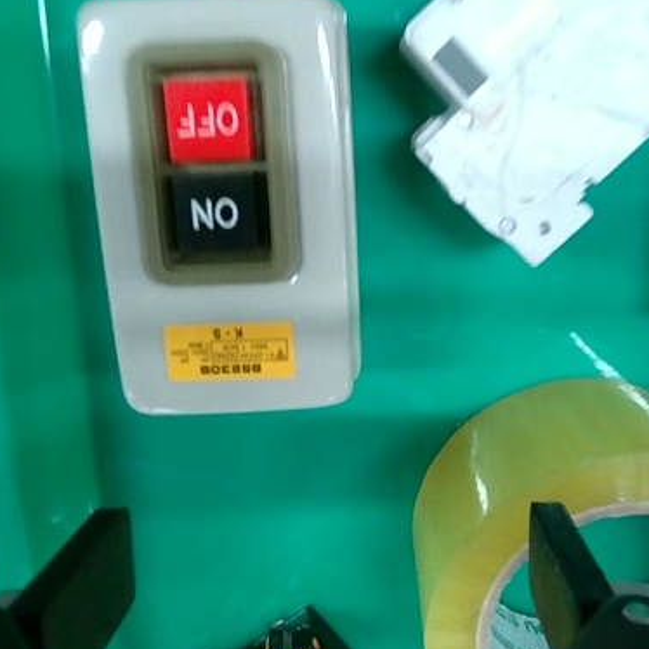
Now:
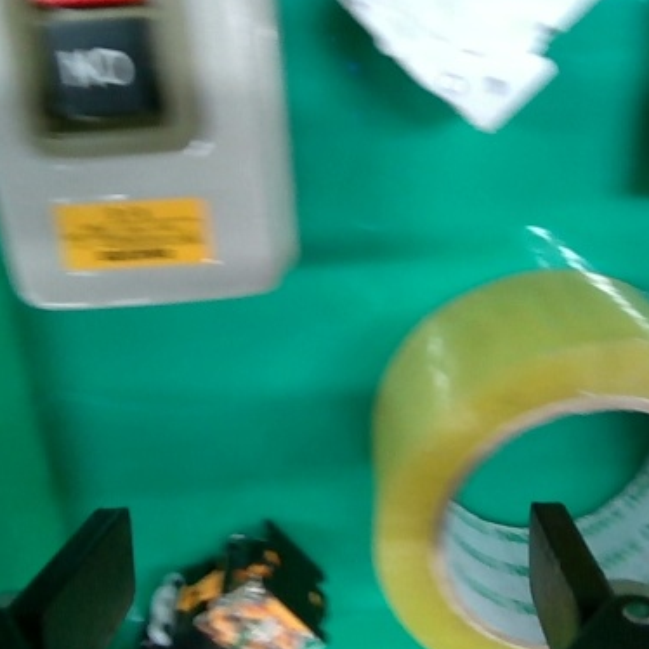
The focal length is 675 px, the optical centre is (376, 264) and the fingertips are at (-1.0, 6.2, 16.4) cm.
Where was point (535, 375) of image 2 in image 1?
[571, 479]
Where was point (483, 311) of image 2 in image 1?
[522, 416]
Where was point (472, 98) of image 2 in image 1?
[522, 237]
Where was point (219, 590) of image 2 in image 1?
out of view
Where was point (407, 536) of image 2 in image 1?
[451, 628]
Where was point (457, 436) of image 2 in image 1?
[497, 534]
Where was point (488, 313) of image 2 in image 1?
[526, 417]
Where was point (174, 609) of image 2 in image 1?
out of view
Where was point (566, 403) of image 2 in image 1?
[600, 507]
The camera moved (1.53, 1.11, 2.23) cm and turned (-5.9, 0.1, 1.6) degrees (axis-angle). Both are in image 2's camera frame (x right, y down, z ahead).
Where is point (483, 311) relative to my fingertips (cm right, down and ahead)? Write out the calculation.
Same point in image 1: (522, 416)
Lens distortion: small
With the camera's turn undone = (522, 416) rotated by (5.9, -0.1, -1.6) degrees = (521, 340)
Shift in x = 521 - 483 = 38 px
Pixels from centre = 521 - 376 = 145 px
Depth = (focal length * move right - pixels from centre * move ahead) / shift = (675 * 1.53 - 145 * 2.23) / 38 = (1032.75 - 323.35) / 38 = 709.4 / 38 = 18.7 cm
Right of the camera = (x - centre x) * depth / focal length = (483 - 376) * 18.7 / 675 = 3.0 cm
Down from the camera = (y - centre y) * depth / focal length = (311 - 264) * 18.7 / 675 = 1.3 cm
From the fingertips = (right, down, depth) - fingertips = (3.0, 1.3, 18.7) - (-1.0, 6.2, 16.4) = (4.0, -4.9, 2.3) cm
Is that point where the fingertips would close? no
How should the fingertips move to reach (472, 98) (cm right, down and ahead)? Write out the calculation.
Same point in image 1: (522, 237)
Lens distortion: small
With the camera's turn undone = (522, 237) rotated by (5.9, -0.1, -1.6) degrees = (520, 163)
Shift in y = 163 - 98 = 65 px
Pixels from centre = 163 - 264 = -101 px
Depth = (focal length * move down - pixels from centre * move ahead) / shift = (675 * 1.11 - (-101) * 2.23) / 65 = (749.25 - (-225.23)) / 65 = 974.48 / 65 = 15.0 cm
Right of the camera = (x - centre x) * depth / focal length = (472 - 376) * 15.0 / 675 = 2.1 cm
Down from the camera = (y - centre y) * depth / focal length = (98 - 264) * 15.0 / 675 = -3.7 cm
From the fingertips = (right, down, depth) - fingertips = (2.1, -3.7, 15.0) - (-1.0, 6.2, 16.4) = (3.1, -9.9, -1.4) cm
Is that point where the fingertips would close? no
